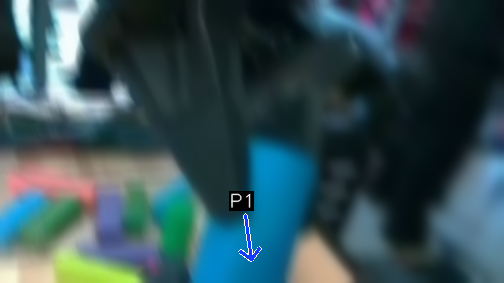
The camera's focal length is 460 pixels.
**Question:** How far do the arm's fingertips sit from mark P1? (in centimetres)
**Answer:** Distance from the claw tips to mark P1 is estimated at 2.1 cm.

